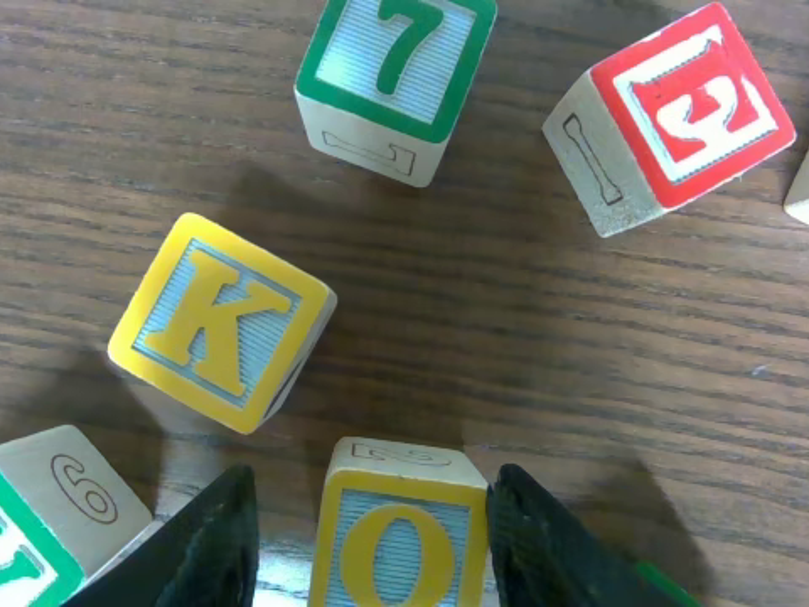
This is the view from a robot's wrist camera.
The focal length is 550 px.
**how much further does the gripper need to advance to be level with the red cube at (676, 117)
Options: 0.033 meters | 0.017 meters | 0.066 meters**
0.033 meters

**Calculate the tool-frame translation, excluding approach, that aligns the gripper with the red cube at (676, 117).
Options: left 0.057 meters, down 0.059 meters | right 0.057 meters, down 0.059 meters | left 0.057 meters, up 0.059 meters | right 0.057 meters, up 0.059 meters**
right 0.057 meters, up 0.059 meters

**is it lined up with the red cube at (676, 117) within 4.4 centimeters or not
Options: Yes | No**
No

